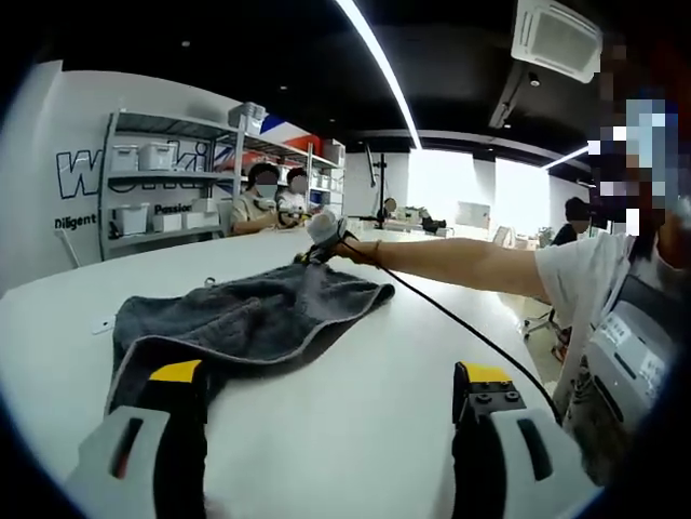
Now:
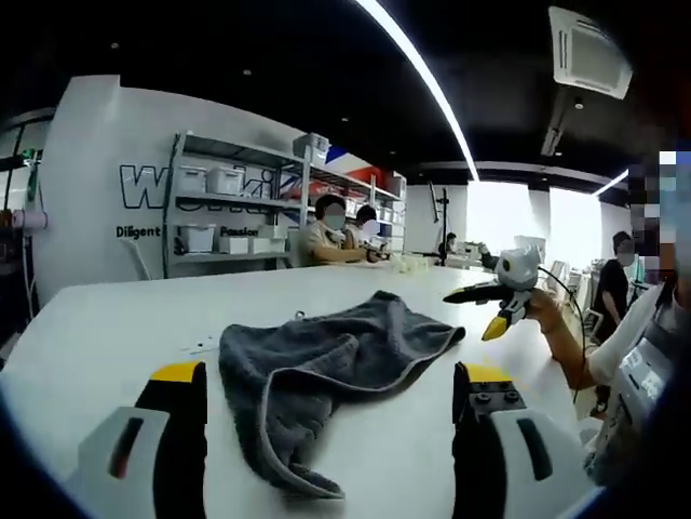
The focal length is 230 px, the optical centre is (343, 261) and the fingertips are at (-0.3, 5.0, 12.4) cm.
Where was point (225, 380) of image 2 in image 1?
[118, 357]
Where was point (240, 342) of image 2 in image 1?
[136, 314]
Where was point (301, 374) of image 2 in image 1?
[173, 344]
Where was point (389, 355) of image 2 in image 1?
[294, 318]
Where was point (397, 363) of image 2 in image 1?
[302, 327]
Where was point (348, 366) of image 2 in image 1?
[241, 333]
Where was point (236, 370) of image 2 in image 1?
[124, 344]
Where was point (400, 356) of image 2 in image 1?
[305, 319]
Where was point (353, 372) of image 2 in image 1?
[247, 340]
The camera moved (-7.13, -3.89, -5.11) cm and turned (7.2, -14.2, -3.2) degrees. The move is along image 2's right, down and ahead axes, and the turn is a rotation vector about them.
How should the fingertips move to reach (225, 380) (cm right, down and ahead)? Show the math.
In image 1: (118, 357)
Lens distortion: too large to triangulate
Estimated depth ≈ 24.3 cm
Right of the camera ≈ -15.6 cm
Down from the camera ≈ 15.7 cm
Offset = (right, down, depth) − fingertips = (-15.6, 15.7, 24.3) − (-0.3, 5.0, 12.4) = (-15.3, 10.7, 11.9) cm
Between the fingers? no
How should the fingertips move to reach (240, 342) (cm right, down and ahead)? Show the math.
In image 1: (136, 314)
Lens distortion: too large to triangulate
Estimated depth ≈ 32.4 cm
Right of the camera ≈ -16.5 cm
Down from the camera ≈ 12.9 cm
Offset = (right, down, depth) − fingertips = (-16.5, 12.9, 32.4) − (-0.3, 5.0, 12.4) = (-16.2, 7.9, 20.0) cm
Between the fingers? no
